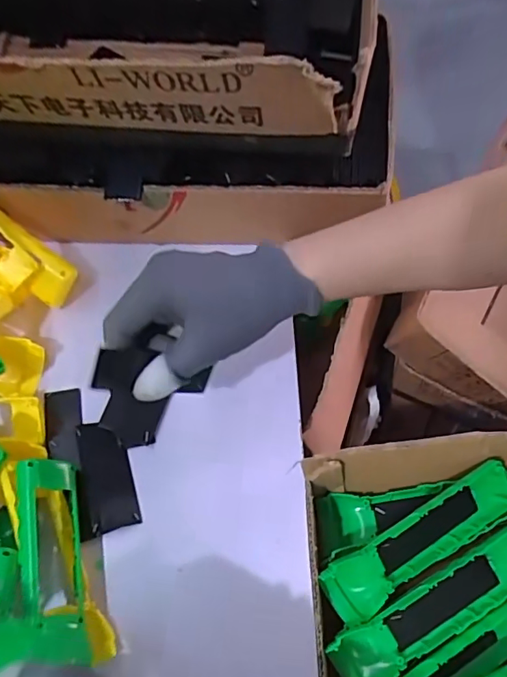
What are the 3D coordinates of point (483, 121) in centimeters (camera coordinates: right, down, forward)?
(66.5, -55.9, 157.5)

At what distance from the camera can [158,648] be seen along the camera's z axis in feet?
1.104

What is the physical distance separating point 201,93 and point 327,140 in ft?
0.316

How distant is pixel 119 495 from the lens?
1.306 ft

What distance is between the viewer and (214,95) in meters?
0.403

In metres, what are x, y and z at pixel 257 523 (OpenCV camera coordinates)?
(0.004, 0.154, 0.378)

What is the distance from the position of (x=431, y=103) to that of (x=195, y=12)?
1.073 meters

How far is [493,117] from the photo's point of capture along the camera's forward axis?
5.304 ft

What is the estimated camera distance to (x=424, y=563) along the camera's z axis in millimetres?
336

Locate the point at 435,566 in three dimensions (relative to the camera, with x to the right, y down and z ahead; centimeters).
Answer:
(13.7, 17.3, 33.2)

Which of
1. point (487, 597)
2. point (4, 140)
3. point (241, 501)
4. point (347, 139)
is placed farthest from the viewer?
point (4, 140)

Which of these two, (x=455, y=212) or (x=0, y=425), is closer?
(x=455, y=212)

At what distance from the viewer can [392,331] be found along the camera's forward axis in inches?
22.39

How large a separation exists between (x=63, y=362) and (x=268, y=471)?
211mm

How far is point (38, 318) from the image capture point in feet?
1.622

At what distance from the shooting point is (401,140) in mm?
1398

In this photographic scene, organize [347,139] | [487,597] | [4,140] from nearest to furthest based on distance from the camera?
[487,597] → [347,139] → [4,140]

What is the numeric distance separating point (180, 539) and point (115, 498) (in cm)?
6.3

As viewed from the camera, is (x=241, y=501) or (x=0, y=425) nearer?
(x=241, y=501)

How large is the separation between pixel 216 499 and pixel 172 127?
28.3cm

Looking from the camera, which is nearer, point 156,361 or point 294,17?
point 156,361

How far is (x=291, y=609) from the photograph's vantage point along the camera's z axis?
1.121 ft

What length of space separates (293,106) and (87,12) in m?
0.220
